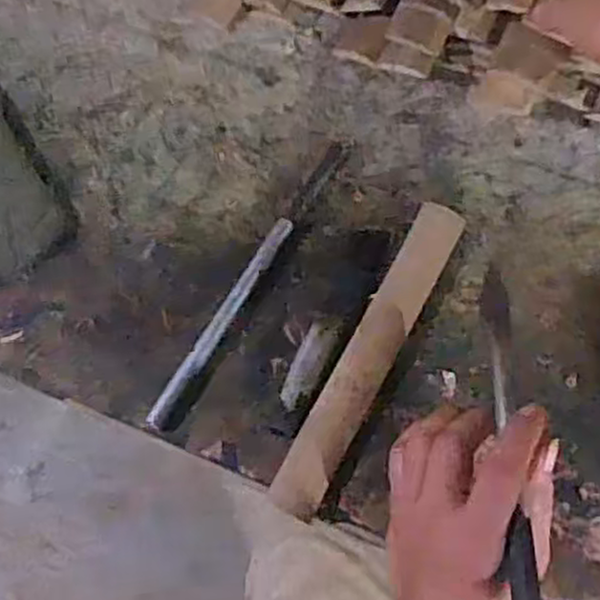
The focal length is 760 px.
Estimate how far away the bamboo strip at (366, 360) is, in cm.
50.5
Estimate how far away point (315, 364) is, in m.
0.493
